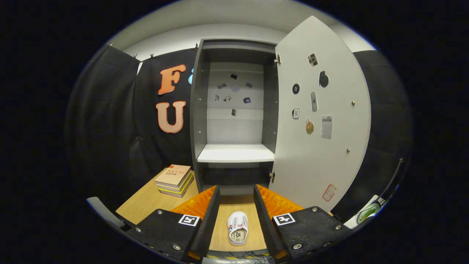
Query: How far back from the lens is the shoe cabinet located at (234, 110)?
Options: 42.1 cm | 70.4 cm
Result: 70.4 cm
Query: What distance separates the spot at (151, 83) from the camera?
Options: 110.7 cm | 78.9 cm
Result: 78.9 cm
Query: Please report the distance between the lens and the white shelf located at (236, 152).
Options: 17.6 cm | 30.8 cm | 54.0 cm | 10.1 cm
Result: 54.0 cm
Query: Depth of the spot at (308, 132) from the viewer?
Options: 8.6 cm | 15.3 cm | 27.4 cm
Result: 27.4 cm
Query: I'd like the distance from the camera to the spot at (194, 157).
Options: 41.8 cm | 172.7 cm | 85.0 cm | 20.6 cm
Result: 41.8 cm
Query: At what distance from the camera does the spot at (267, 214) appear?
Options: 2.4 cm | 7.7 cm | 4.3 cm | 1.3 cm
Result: 7.7 cm
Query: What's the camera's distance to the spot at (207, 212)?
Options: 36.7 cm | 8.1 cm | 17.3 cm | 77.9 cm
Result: 8.1 cm
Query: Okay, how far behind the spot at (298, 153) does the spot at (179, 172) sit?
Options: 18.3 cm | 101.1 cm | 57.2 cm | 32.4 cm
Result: 32.4 cm
